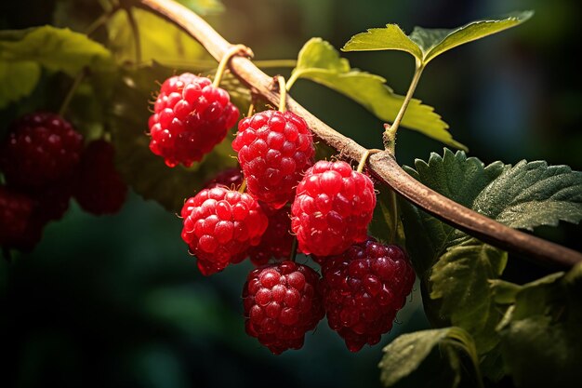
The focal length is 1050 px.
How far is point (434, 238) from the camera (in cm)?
23.5
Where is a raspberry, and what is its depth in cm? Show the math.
Location: (365, 290)
Endpoints: (346, 344), (383, 245)
Span in the image = √((383 - 346)² + (344 - 245)²) = 106 px
Real span ≈ 2.3 cm
Distance = focal length · real span / span in the image = 1050 · 2.3 / 106 = 22.8 cm
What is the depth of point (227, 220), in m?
0.236
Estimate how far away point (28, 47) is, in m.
0.293
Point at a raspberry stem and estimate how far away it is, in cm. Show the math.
Location: (403, 107)
Endpoints: (386, 148), (421, 63)
Span in the image = √((421 - 386)² + (148 - 63)²) = 92 px
Real span ≈ 2.0 cm
Distance = focal length · real span / span in the image = 1050 · 2.0 / 92 = 22.8 cm
